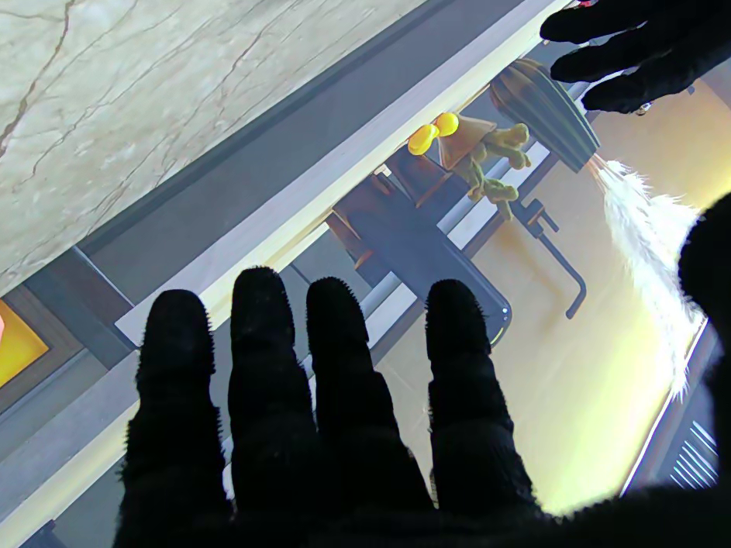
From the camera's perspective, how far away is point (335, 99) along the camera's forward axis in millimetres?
543

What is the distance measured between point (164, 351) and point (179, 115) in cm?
32.1

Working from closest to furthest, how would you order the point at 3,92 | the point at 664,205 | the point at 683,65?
1. the point at 3,92
2. the point at 683,65
3. the point at 664,205

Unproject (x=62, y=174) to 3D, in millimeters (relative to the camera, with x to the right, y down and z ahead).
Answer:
(-211, -69, 293)

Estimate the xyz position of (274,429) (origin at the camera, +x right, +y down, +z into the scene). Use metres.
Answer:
(-0.017, 0.029, 0.079)

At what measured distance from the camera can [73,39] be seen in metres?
0.20

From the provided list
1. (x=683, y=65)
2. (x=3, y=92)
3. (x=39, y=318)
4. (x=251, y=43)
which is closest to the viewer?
(x=3, y=92)

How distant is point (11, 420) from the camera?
0.37 m

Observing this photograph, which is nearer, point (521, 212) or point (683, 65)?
point (683, 65)

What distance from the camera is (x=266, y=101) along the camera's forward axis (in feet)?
1.58

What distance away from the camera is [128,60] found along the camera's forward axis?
242mm

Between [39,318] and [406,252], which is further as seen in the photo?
[406,252]

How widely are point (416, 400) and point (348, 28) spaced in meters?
0.43

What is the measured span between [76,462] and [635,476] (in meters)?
0.63

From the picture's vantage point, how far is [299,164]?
506mm

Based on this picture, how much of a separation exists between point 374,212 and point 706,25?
340mm

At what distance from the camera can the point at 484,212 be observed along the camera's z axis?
56.1 cm

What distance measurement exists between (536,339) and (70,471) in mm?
516

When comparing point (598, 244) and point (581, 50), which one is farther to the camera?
point (598, 244)

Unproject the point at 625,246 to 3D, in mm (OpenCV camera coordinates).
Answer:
(388, -42, 629)

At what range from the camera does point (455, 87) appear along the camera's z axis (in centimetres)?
60.3

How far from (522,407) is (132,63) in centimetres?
50.9

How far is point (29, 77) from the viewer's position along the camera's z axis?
0.20 m
